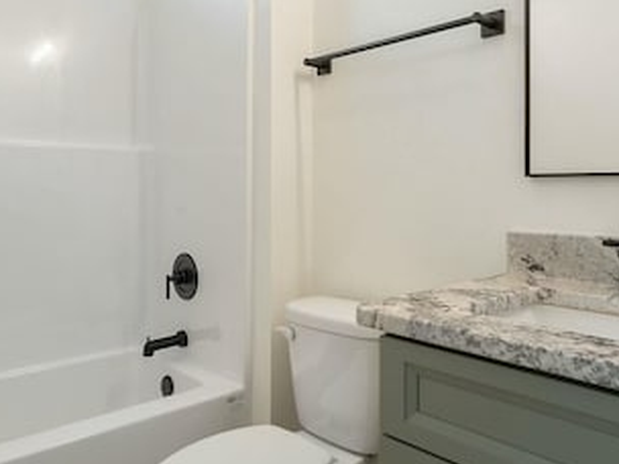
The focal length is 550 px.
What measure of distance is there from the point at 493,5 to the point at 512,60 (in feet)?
0.52

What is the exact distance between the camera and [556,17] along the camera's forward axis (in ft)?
4.19

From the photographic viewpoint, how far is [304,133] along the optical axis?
186 centimetres

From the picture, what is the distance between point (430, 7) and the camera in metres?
1.53

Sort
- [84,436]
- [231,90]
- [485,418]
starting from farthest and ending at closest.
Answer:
[231,90] > [84,436] > [485,418]

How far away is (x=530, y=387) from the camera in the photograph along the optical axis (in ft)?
2.66

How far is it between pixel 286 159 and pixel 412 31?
0.56m

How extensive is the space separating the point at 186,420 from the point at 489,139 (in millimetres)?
1183

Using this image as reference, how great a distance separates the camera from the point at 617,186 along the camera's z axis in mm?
1227

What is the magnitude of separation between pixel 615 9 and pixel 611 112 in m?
0.23

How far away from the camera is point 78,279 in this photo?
86.1 inches

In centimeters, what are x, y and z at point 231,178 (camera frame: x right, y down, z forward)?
(-26, -19, 185)

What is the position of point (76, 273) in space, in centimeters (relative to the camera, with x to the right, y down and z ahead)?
(-91, 15, 218)

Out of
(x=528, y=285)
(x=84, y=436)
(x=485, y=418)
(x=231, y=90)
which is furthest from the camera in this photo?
(x=231, y=90)

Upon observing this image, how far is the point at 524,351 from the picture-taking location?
0.80 m

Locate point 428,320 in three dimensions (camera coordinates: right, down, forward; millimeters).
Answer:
(195, 141, 930)

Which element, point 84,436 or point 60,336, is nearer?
point 84,436

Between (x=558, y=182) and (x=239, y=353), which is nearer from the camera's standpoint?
(x=558, y=182)

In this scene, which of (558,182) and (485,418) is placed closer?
(485,418)

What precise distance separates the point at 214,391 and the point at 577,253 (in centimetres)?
114

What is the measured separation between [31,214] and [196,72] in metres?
0.81

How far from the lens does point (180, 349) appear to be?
6.92 feet

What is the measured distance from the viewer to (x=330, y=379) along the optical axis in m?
1.52
